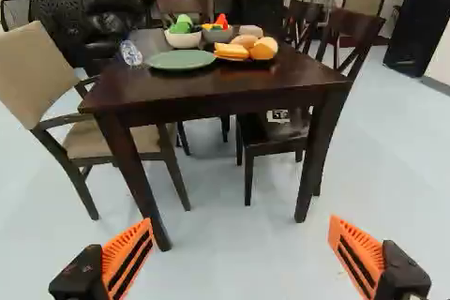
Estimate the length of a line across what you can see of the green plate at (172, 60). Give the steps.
Actual size ≈ 25.7 cm
Edges: (146, 60), (214, 60)
Size in the image = 214 - 146 = 68 px
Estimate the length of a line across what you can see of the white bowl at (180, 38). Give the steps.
Actual size ≈ 14.4 cm
Edges: (166, 38), (199, 40)
Size in the image = √((199 - 166)² + (40 - 38)²) = 33 px
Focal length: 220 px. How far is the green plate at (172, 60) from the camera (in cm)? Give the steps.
Distance from the camera = focal length · actual size / size in the image = 220 · 25.7 / 68 = 83.1 cm
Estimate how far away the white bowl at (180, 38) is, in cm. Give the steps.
Distance from the camera = focal length · actual size / size in the image = 220 · 14.4 / 33 = 96.0 cm
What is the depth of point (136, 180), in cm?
74.5
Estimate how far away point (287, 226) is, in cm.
113.1
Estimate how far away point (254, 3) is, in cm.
313.1
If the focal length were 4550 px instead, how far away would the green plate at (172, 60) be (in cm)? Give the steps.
Distance from the camera = focal length · actual size / size in the image = 4550 · 25.7 / 68 = 1719.6 cm
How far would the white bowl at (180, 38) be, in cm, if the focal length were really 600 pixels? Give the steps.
Distance from the camera = focal length · actual size / size in the image = 600 · 14.4 / 33 = 261.8 cm
